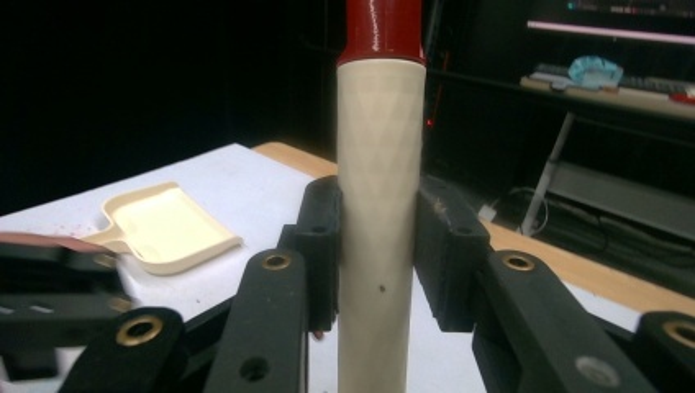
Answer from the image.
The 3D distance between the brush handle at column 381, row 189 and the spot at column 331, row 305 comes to 3.1 cm.
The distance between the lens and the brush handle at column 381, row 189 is 9.1 cm.
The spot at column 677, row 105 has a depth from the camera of 93.6 cm.
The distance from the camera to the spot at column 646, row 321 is 6.1 cm.
